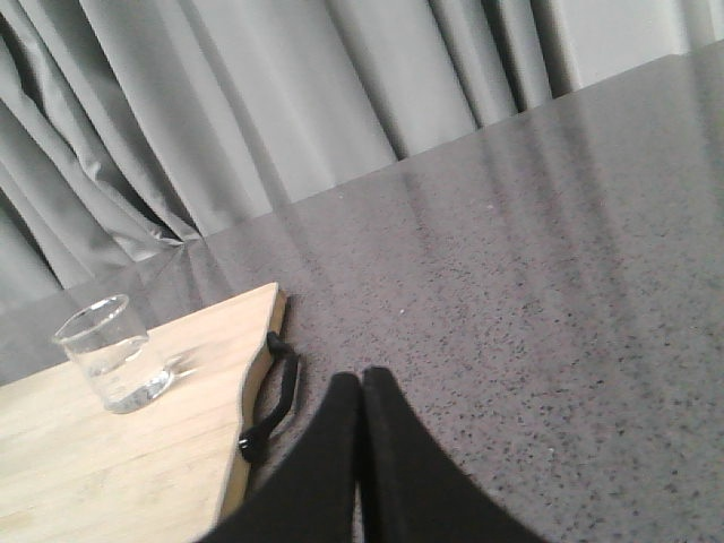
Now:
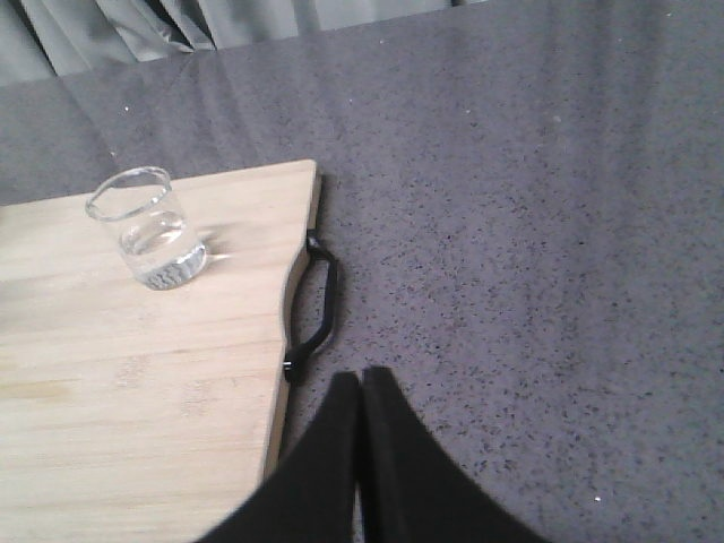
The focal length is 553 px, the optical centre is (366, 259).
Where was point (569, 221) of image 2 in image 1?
[507, 272]
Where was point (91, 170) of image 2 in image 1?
hidden
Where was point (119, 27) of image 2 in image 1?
[116, 236]
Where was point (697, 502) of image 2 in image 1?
[660, 462]
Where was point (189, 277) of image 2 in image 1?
[155, 396]
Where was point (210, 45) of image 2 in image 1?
[197, 235]
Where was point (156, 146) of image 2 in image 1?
[143, 315]
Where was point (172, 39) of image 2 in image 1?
[162, 236]
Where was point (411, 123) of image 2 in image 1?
[366, 242]
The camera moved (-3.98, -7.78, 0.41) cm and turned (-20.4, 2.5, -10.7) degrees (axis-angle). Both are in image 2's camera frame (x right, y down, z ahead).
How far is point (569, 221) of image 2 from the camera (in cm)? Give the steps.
In image 1: (507, 272)
Lens distortion: small
Corrected for the turn = (507, 272) rotated by (20.4, -2.5, 10.7) degrees = (502, 96)
Parallax in y = 96 − 221 = -125 px
Pixels from centre = 96 − 259 = -163 px
Depth = (focal length × move down − pixels from centre × move ahead) ÷ parallax = (553 × (-7.78) − (-163) × 0.41) ÷ (-125) = (-4302.34 − (-66.83)) ÷ (-125) = -4235.51 ÷ (-125) = 33.9 cm
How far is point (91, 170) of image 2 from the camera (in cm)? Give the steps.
In image 1: hidden, so can't triangulate
Estimated depth ≈ 51.9 cm
